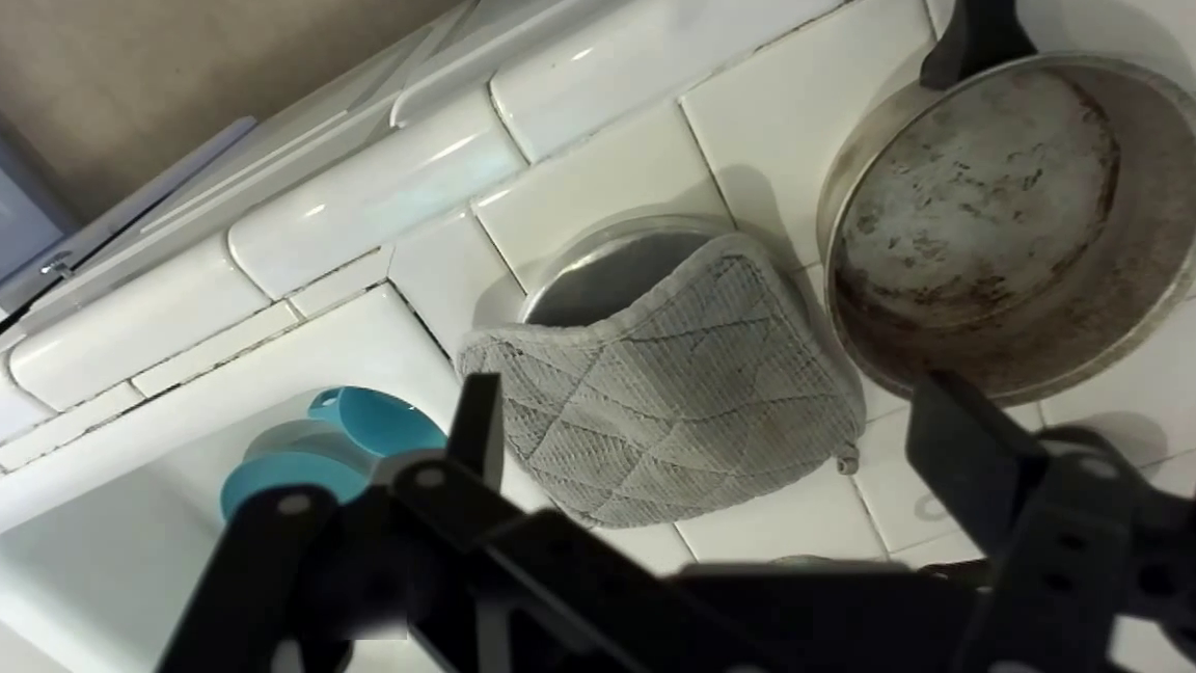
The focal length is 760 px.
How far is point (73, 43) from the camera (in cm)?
121.8
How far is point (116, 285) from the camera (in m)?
0.418
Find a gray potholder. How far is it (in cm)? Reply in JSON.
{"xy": [679, 402], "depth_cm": 33.9}
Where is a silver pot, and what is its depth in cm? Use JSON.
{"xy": [1020, 226], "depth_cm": 36.9}
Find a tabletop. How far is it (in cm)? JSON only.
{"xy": [596, 180], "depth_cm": 36.1}
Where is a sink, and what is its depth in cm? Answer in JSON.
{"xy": [123, 538], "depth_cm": 60.4}
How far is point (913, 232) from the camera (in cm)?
37.0
